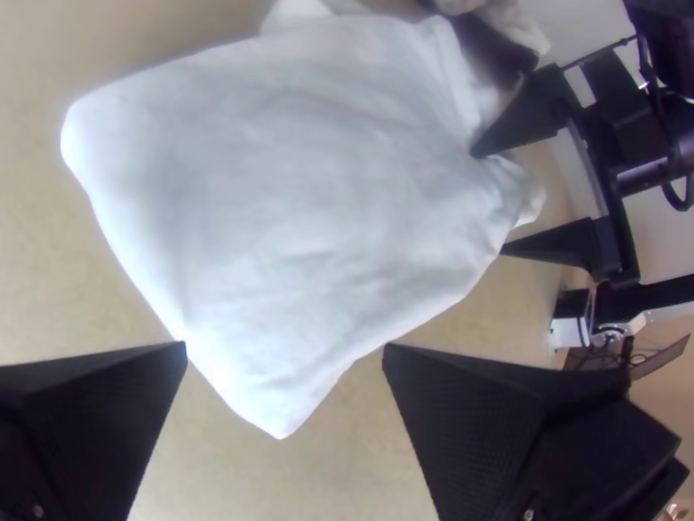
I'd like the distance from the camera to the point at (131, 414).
6.2 centimetres
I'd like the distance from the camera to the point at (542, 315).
40.1 centimetres
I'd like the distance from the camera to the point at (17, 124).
11.2 centimetres
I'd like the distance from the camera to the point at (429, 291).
16.0 centimetres
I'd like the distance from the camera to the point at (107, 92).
11.2 centimetres
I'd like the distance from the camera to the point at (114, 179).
11.2 centimetres
